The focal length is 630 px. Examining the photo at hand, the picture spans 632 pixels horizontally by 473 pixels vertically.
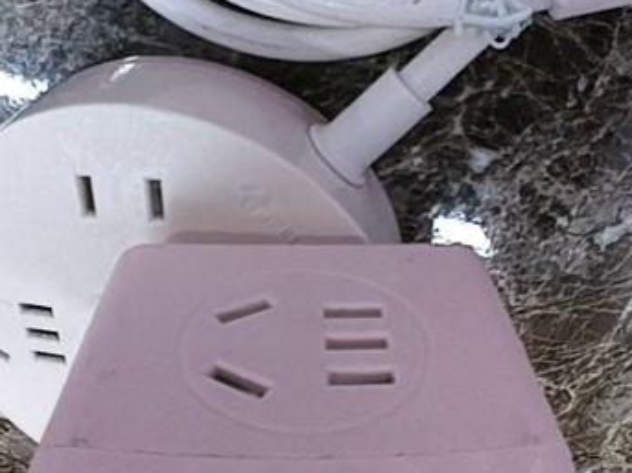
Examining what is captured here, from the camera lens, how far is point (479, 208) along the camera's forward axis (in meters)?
0.131

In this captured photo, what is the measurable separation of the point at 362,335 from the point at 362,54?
5.3 cm

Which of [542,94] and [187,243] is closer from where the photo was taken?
[187,243]

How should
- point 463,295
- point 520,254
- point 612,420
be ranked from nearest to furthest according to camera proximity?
point 463,295
point 520,254
point 612,420

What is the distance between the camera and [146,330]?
3.08 inches

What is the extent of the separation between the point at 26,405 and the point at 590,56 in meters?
0.143

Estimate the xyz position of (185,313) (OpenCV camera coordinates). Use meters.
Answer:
(-0.017, 0.010, 0.082)

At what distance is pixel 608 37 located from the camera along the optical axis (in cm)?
11.0

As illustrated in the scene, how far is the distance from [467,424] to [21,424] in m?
0.115

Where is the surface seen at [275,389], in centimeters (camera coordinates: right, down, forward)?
(-0.5, 1.7, 7.1)

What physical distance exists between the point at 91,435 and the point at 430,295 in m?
0.048

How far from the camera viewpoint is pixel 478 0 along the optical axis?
0.085m

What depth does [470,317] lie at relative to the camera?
0.083 m

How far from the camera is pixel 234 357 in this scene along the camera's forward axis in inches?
2.95

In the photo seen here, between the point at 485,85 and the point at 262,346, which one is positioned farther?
the point at 485,85

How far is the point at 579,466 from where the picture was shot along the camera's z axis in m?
0.172

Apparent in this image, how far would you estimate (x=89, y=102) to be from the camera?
95 mm

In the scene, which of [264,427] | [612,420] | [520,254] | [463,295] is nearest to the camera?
[264,427]

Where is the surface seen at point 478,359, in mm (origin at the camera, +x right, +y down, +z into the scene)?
(20, 15, 75)

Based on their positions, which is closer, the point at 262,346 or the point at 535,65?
the point at 262,346

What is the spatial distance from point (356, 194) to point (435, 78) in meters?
0.023

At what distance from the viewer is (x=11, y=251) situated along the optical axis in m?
0.109
